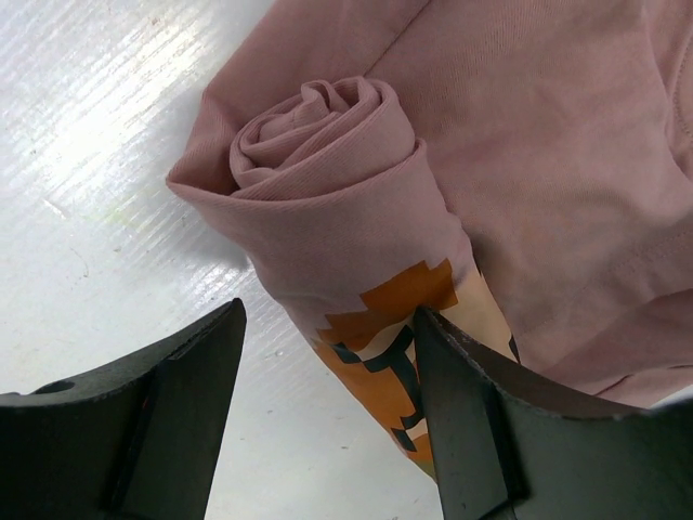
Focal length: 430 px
Query: Please report the left/right offset of the cloth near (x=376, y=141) from the gripper. Use a full sentence.
Result: To line the gripper up with the cloth, it needs to move 14 mm to the right.
Query: Along the gripper's pointing direction, would the cloth lie beyond a 9 mm advance? Return a boolean.
Result: True
